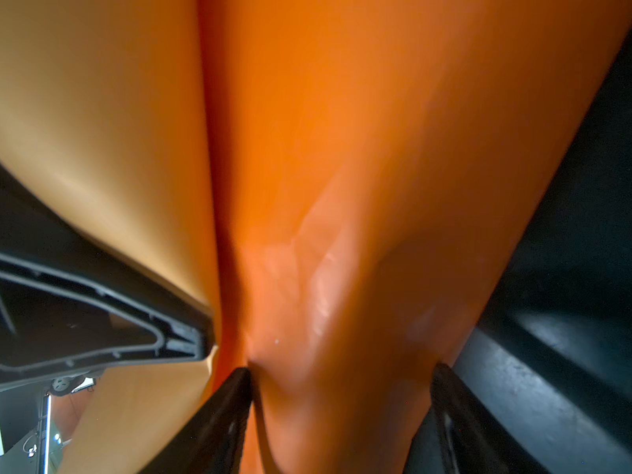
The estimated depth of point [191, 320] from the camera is 86 millimetres.
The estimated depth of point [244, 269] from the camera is 86 millimetres.
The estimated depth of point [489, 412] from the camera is 65 millimetres.
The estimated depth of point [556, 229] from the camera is 81 millimetres.
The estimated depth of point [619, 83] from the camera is 67 millimetres.
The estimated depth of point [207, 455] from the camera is 73 millimetres.
